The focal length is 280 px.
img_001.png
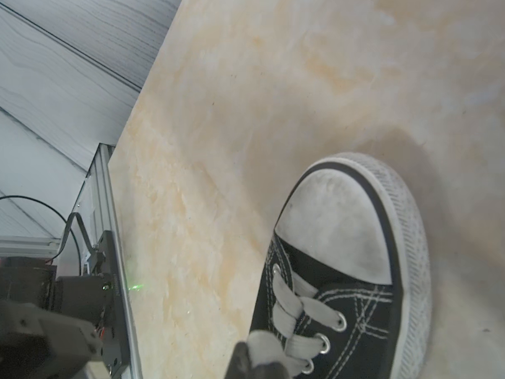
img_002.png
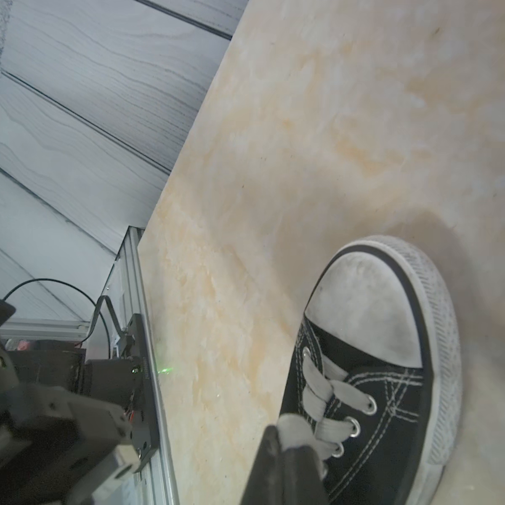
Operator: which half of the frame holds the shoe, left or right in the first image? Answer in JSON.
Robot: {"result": "right"}
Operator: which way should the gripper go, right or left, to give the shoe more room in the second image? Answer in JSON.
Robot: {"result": "left"}
